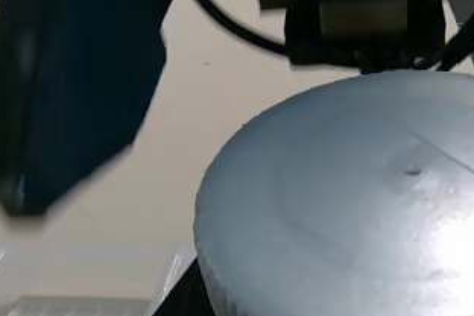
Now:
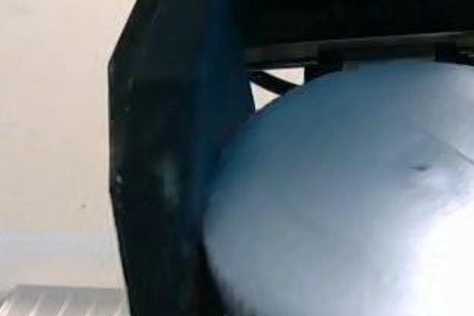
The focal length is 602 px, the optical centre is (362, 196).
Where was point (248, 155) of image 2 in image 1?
moved
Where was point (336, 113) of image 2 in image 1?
moved
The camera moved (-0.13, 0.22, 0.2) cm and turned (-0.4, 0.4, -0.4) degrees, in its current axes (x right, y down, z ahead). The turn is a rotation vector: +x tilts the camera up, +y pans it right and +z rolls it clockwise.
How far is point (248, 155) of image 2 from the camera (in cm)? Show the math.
Same point in image 1: it moved, so can't triangulate
Depth ≈ 9.4 cm
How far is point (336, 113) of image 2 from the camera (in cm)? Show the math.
Same point in image 1: it moved, so can't triangulate
Depth ≈ 10.1 cm
